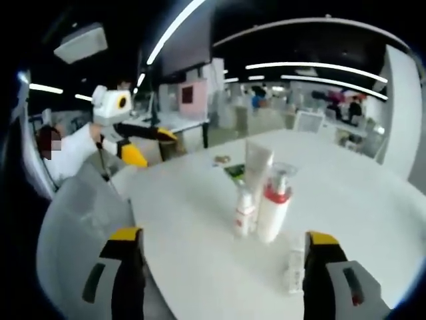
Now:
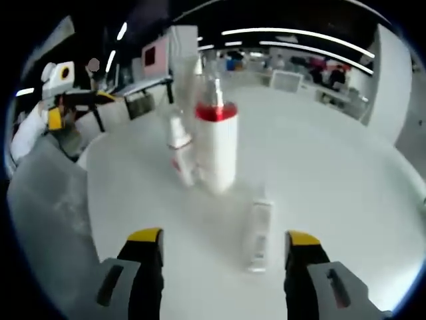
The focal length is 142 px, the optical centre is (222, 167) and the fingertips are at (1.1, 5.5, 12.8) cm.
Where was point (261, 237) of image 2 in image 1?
[296, 272]
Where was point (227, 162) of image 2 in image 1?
[279, 224]
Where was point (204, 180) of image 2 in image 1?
[255, 232]
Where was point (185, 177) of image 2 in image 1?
[243, 230]
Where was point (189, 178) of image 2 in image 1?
[246, 231]
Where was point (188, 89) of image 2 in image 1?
[257, 170]
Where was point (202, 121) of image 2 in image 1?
[269, 201]
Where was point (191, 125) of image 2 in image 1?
[257, 199]
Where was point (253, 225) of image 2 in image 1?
[291, 265]
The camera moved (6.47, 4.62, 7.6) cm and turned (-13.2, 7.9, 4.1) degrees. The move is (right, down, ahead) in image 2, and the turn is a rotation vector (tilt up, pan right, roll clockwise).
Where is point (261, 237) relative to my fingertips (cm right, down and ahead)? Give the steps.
Match in image 1: (296, 272)
Lens distortion: too large to triangulate
Depth by eye ≈ 13.2 cm
Right of the camera ≈ 4.2 cm
Down from the camera ≈ 7.3 cm
Offset = (right, down, depth) − fingertips = (4.2, 7.3, 13.2) − (1.1, 5.5, 12.8) = (3.1, 1.8, 0.4) cm
If I closed now, would that point be between the fingertips? no
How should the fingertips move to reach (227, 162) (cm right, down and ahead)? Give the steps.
Match in image 1: (279, 224)
Lens distortion: too large to triangulate
Depth by eye ≈ 17.2 cm
Right of the camera = (x − centre x) × depth / focal length = (227 − 222) × 17.2 / 142 = 0.6 cm
Down from the camera = (y − centre y) × depth / focal length = (162 − 167) × 17.2 / 142 = -0.6 cm
Offset = (right, down, depth) − fingertips = (0.6, -0.6, 17.2) − (1.1, 5.5, 12.8) = (-0.5, -6.1, 4.4) cm
If I closed now, would that point be between the fingertips? no
